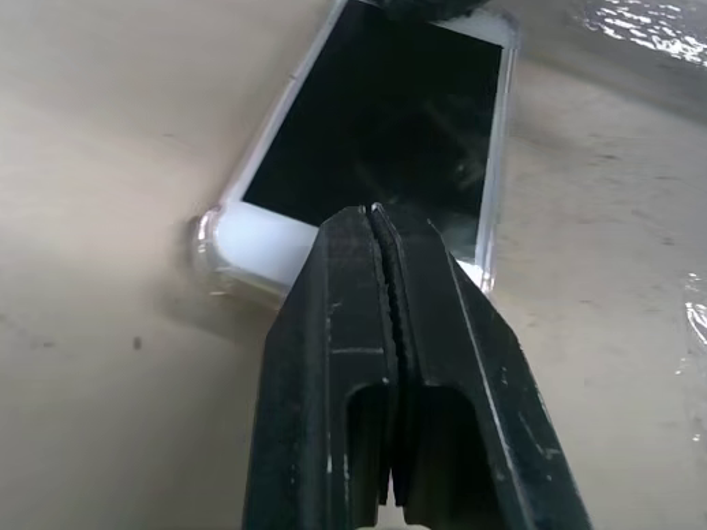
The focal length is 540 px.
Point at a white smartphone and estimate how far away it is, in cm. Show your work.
Position in the image: (391, 114)
Endpoints: (264, 128), (502, 151)
Apparent size = √((502 − 264)² + (151 − 128)²) = 239 px
Actual size ≈ 5.8 cm
Depth = focal length × actual size / apparent size = 540 × 5.8 / 239 = 13.1 cm
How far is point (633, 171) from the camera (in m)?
0.14
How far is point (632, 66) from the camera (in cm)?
17.4
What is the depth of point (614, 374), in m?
0.10
